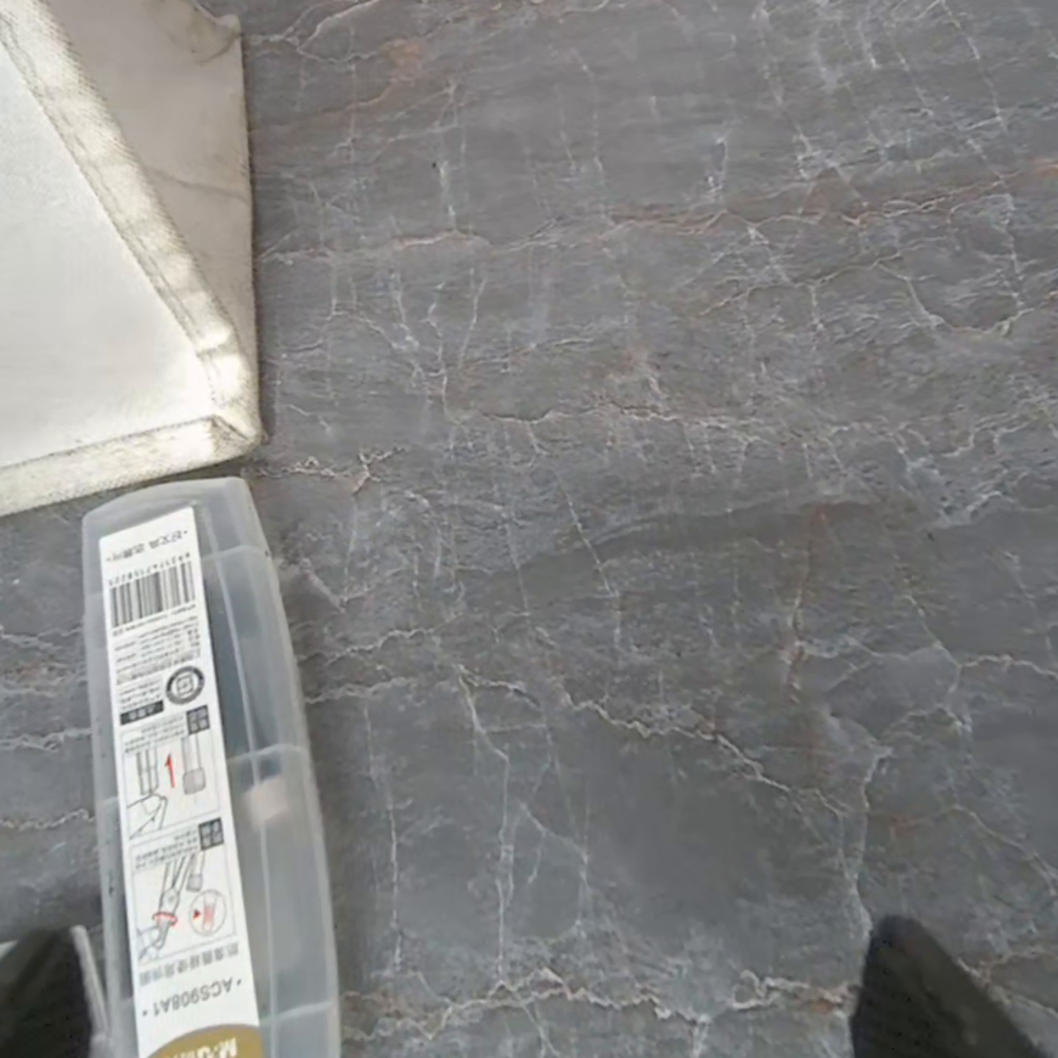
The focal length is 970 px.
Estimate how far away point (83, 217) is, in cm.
21.2
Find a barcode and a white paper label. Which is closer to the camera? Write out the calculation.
Barcode: pixel (148, 594), depth ≈ 22.5 cm
White paper label: pixel (187, 922), depth ≈ 19.5 cm
Comparison: 19.5 < 22.5
Answer: white paper label
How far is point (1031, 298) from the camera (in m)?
0.236
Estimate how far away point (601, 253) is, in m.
0.262
